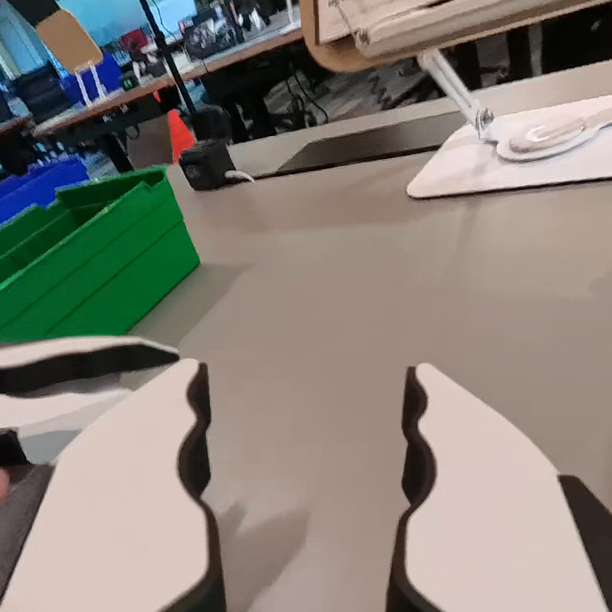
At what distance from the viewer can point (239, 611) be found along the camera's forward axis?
22.5cm

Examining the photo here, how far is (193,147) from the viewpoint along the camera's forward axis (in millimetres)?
824

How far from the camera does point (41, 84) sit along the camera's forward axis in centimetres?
546.3

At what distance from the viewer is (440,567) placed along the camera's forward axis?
0.070 m

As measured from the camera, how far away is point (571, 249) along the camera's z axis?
1.223 ft

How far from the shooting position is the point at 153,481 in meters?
0.086

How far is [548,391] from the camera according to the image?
27.2 cm
